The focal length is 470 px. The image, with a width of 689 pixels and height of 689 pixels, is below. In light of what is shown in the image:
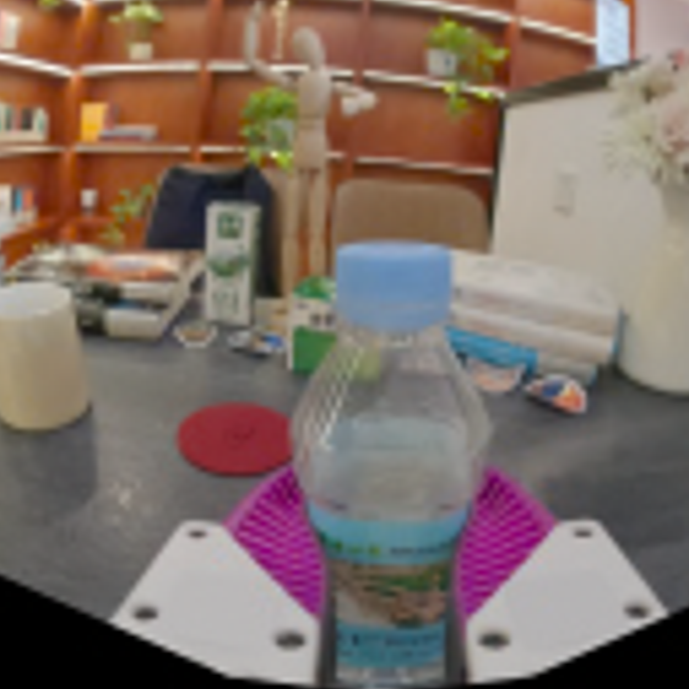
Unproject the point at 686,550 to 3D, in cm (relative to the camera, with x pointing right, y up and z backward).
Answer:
(19.6, -13.6, -20.6)

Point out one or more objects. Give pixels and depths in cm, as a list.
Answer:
- blue cap (393, 284): 9.7 cm

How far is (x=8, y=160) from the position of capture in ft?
6.034

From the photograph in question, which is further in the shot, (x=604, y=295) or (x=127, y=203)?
(x=127, y=203)

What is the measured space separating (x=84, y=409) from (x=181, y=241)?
820 millimetres

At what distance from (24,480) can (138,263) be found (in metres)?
0.371

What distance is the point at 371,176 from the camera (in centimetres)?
236.5

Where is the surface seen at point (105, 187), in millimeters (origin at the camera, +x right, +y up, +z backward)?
(-1402, 843, -2382)

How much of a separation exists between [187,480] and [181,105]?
2487 millimetres

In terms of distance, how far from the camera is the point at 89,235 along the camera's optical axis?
2.455 m

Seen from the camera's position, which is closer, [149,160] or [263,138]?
[263,138]

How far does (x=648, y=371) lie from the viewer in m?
0.407

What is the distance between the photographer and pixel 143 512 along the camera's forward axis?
0.245m

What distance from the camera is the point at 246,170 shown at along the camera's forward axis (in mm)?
1007

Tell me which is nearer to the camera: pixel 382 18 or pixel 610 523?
pixel 610 523

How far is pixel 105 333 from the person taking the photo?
0.457m

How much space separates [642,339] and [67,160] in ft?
8.880

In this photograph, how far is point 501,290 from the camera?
18.20 inches
